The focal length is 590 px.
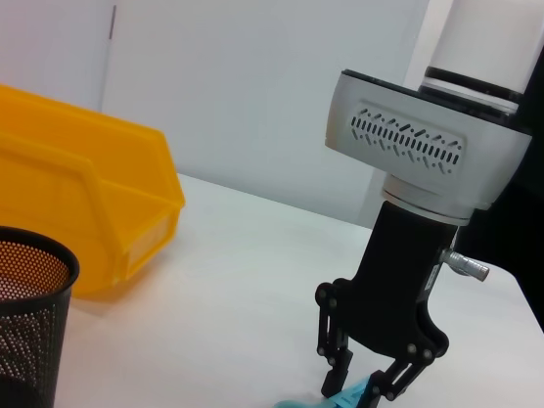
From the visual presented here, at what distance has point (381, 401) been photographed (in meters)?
0.439

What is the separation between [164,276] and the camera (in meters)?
0.541

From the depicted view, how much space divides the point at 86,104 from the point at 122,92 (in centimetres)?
6.2

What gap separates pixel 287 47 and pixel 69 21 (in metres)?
0.283

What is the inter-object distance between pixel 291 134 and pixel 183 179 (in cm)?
16.7

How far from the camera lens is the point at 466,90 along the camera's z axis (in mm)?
299

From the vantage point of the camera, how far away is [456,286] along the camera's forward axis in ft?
2.269

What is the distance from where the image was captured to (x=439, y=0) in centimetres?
79.4

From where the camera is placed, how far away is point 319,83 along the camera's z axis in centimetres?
83.0

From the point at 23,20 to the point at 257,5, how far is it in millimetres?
316

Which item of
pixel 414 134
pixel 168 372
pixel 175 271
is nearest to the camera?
pixel 414 134

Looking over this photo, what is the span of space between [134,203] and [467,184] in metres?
0.345

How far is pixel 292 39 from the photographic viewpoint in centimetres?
81.7

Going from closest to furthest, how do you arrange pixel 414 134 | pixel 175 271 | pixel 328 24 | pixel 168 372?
pixel 414 134, pixel 168 372, pixel 175 271, pixel 328 24

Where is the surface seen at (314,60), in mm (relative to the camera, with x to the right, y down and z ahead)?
(58, -197, 822)

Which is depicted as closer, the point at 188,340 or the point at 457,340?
the point at 188,340

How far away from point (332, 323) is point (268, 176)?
0.513 metres

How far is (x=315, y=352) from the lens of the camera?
479 millimetres

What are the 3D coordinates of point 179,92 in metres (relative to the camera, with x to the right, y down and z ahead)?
(-0.133, -0.161, 0.858)

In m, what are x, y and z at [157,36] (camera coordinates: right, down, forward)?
(-0.161, -0.235, 0.838)

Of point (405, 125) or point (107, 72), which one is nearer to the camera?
point (405, 125)

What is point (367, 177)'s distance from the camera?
33.81 inches

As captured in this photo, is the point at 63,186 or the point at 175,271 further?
the point at 175,271
